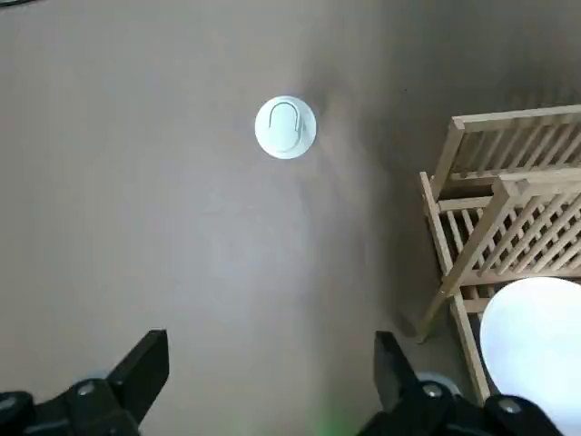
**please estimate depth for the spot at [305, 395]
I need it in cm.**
66.3

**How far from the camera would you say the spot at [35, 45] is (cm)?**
54.8

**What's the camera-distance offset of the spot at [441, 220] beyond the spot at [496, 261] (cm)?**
10.3

